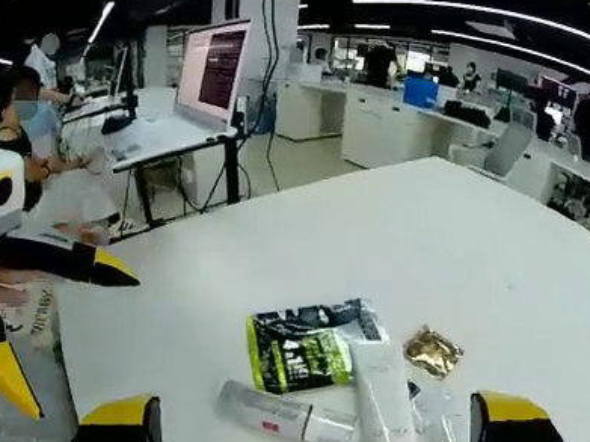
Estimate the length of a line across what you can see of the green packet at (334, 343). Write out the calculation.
Actual span ≈ 15.7 cm
Endpoints: (251, 356), (386, 336)
Apparent span = √((386 - 251)² + (356 - 336)²) = 136 px
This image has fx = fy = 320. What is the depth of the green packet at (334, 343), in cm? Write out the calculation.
Distance = focal length · actual span / apparent span = 320 · 15.7 / 136 = 36.9 cm
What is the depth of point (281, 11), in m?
3.731
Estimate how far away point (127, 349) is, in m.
0.316
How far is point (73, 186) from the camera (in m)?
1.185
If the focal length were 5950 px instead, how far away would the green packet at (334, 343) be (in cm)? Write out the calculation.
Distance = focal length · actual span / apparent span = 5950 · 15.7 / 136 = 686.9 cm
